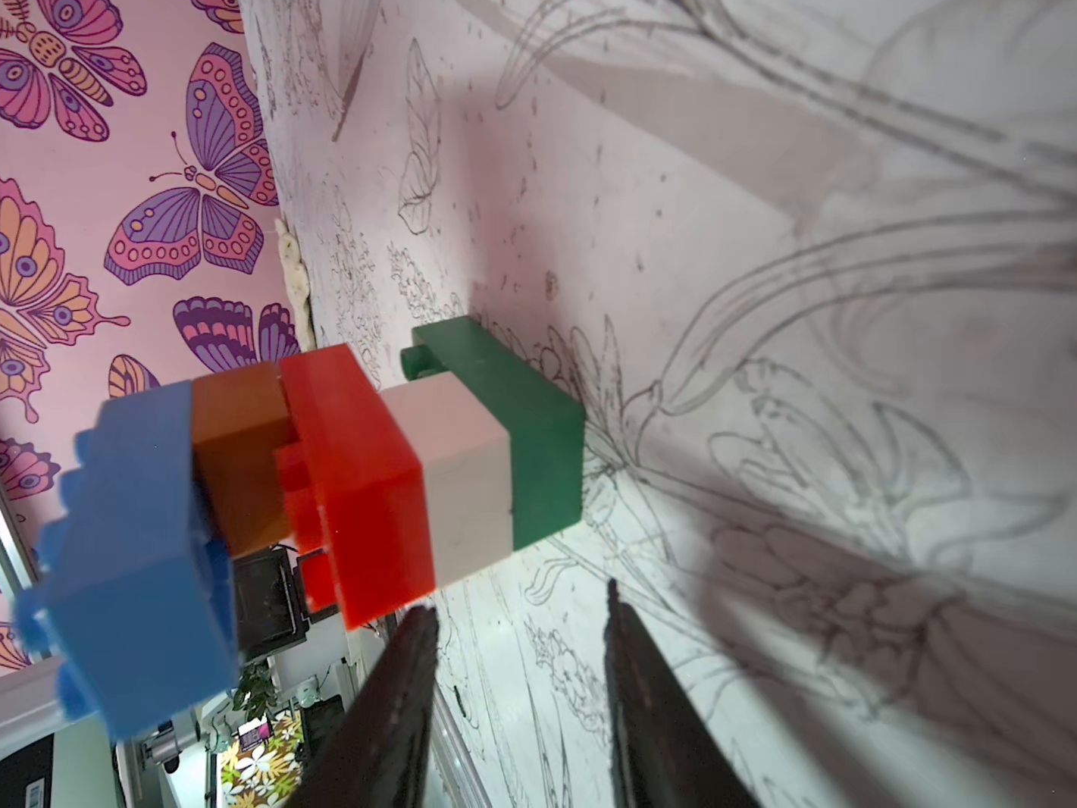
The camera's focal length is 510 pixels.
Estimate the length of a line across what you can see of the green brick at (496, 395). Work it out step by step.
Real span ≈ 6.7 cm
Opposite edges: (449, 320), (576, 521)
Span in the image = sqrt((576 - 449)^2 + (521 - 320)^2) = 238 px
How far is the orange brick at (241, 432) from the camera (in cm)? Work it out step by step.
Real span ≈ 4.2 cm
Opposite edges: (228, 371), (267, 546)
Span in the image = sqrt((267 - 228)^2 + (546 - 371)^2) = 179 px
Distance = focal length * real span / span in the image = 510 * 4.2 / 179 = 12.0 cm
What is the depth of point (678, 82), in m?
0.07
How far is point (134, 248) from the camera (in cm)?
63.7
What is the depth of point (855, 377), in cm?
6.1
